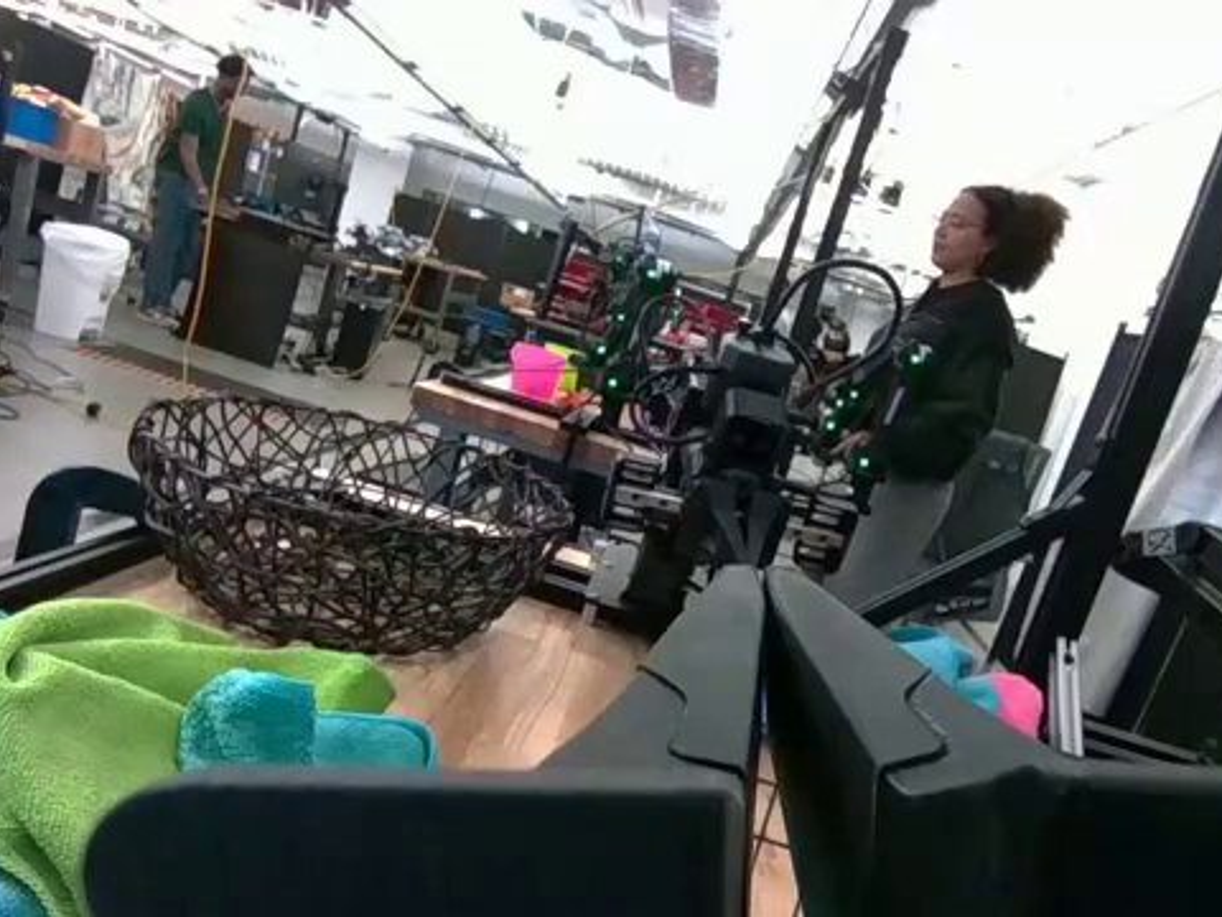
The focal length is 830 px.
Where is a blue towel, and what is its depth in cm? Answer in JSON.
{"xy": [255, 724], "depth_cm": 34.3}
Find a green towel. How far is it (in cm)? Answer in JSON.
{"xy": [11, 752], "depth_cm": 27.2}
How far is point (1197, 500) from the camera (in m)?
3.110
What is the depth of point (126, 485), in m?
0.589
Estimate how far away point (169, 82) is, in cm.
468.0
